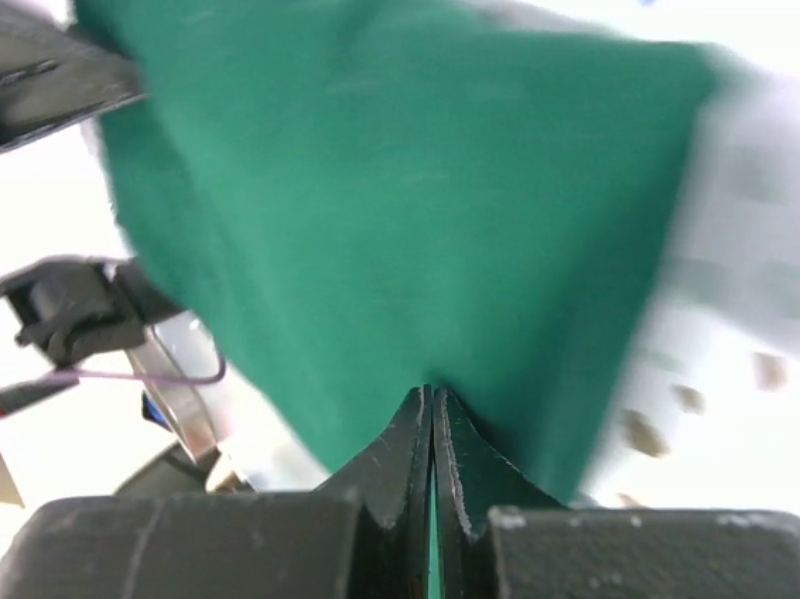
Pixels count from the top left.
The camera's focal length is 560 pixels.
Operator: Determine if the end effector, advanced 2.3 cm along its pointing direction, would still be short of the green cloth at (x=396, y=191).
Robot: yes
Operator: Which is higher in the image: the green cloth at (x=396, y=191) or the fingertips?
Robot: In the image, the green cloth at (x=396, y=191) appears higher than the fingertips.
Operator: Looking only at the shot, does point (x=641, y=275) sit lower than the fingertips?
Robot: No.
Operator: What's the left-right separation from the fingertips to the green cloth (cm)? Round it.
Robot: For the green cloth: 1 cm to the left.
